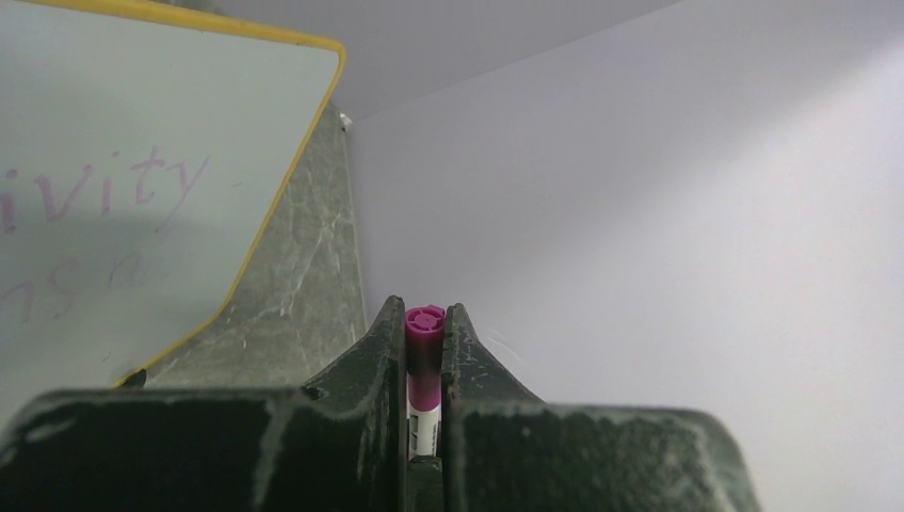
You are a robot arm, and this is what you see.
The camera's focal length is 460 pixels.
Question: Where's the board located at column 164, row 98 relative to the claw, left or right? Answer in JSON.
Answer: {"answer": "left"}

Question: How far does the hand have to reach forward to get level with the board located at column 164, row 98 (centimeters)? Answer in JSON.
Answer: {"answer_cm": 9.5}

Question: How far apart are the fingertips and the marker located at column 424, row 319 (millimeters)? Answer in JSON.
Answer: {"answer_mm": 24}

